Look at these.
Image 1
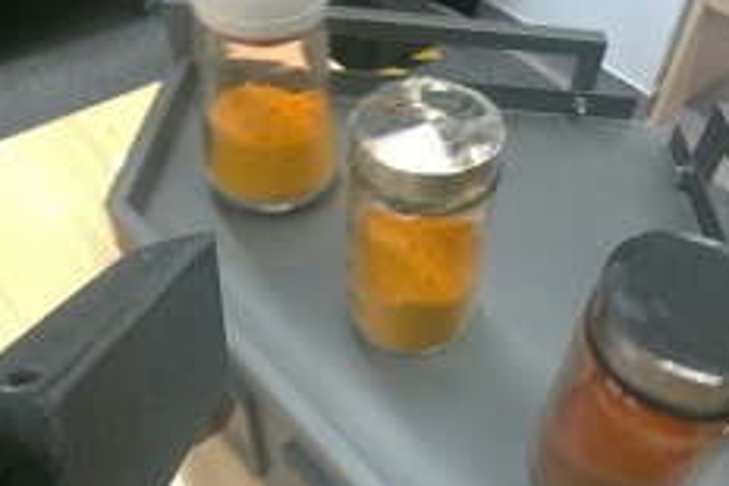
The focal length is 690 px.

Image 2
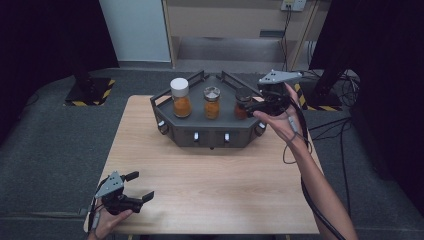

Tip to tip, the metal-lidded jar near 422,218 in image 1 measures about 117 millimetres.
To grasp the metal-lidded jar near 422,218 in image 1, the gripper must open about 53 millimetres.
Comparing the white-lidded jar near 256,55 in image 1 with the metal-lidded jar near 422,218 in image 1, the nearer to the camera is the metal-lidded jar.
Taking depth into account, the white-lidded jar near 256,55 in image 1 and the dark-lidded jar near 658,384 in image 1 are 206 millimetres apart.
